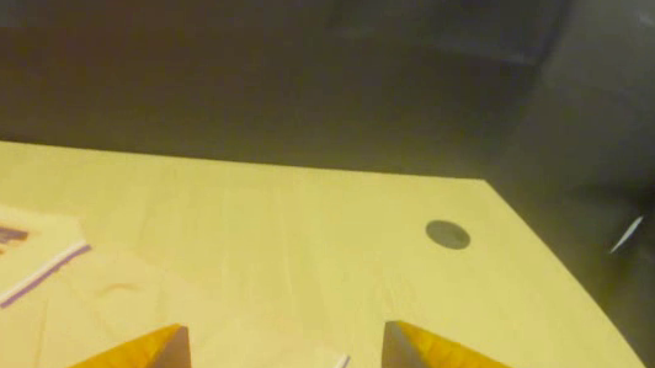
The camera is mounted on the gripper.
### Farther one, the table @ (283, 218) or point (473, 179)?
Point (473, 179), by depth.

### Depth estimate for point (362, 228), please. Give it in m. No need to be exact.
Close to 0.40 m.

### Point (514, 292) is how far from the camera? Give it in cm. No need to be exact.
Estimated at 35 cm.

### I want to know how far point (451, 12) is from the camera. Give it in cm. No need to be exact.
It's 40 cm away.

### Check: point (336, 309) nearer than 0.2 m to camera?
No.

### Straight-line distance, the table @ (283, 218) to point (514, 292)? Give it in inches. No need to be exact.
10 in or so.

